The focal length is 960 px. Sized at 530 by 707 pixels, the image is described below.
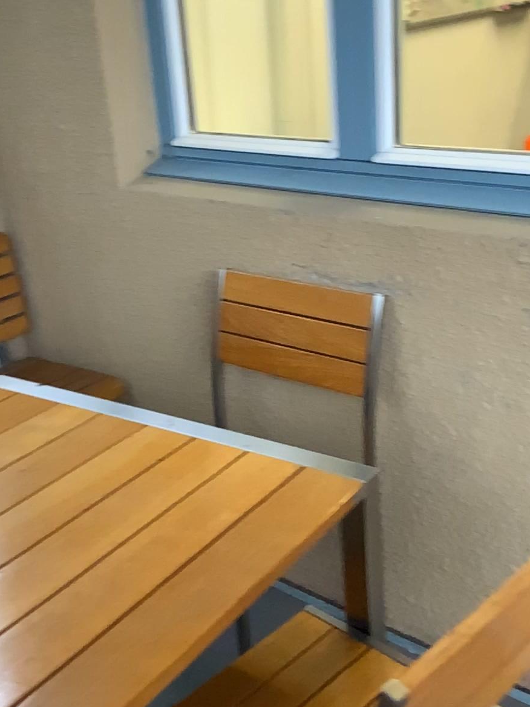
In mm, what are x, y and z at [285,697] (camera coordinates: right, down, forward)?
(31, 520, 1477)

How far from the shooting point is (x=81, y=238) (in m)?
2.61

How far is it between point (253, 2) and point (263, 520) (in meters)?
1.90

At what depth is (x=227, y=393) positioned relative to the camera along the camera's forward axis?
2.36m

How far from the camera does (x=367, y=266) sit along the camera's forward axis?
2.00 m

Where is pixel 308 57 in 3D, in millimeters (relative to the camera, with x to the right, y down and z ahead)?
(141, -959, 3102)

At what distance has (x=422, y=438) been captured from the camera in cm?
205

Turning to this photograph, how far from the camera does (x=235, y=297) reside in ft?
7.11

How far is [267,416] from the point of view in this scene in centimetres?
232

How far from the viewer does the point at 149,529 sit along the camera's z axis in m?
1.41

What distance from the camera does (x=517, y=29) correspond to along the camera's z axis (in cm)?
403

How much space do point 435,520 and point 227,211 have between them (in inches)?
33.0

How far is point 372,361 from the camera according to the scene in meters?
2.07

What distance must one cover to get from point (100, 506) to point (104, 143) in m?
1.22

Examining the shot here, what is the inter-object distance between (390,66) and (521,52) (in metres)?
2.32

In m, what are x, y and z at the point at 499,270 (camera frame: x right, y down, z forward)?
(0.44, -0.16, 1.81)
